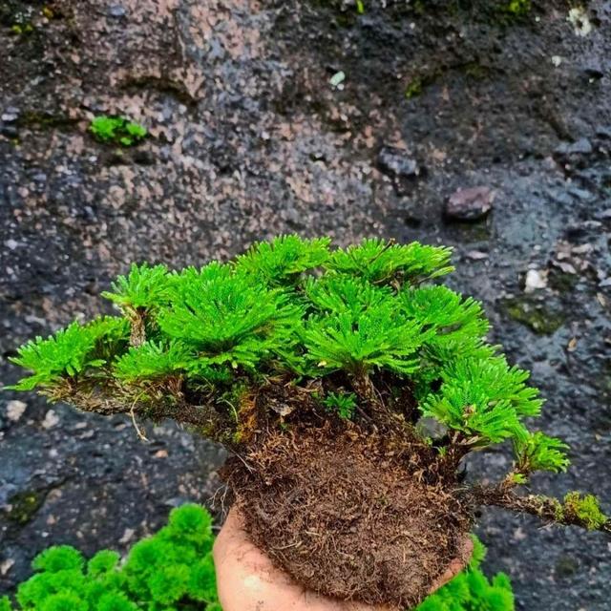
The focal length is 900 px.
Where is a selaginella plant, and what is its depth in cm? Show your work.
Position in the image: (325, 403)
Edges: (33, 341), (606, 517)
Apparent size = √((606 − 33)² + (517 − 341)²) = 599 px
True size ≈ 38.1 cm
Depth = focal length × true size / apparent size = 900 × 38.1 / 599 = 57.2 cm
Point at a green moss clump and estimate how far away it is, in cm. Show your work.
Position in the image: (117, 130)
Edges: (90, 126), (146, 135)
Apparent size = √((146 − 90)² + (135 − 126)²) = 57 px
True size ≈ 5.5 cm
Depth = focal length × true size / apparent size = 900 × 5.5 / 57 = 86.8 cm
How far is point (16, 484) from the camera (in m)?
0.825
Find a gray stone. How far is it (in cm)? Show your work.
Position in the image: (470, 203)
Edges: (444, 212), (494, 196)
Apparent size = √((494 − 444)² + (212 − 196)²) = 52 px
True size ≈ 5.4 cm
Depth = focal length × true size / apparent size = 900 × 5.4 / 52 = 93.5 cm
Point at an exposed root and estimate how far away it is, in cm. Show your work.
Position in the image: (349, 513)
Edges: (229, 465), (454, 557)
Apparent size = √((454 − 229)² + (557 − 465)²) = 243 px
True size ≈ 15.3 cm
Depth = focal length × true size / apparent size = 900 × 15.3 / 243 = 56.7 cm
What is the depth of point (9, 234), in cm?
82.8
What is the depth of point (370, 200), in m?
0.942
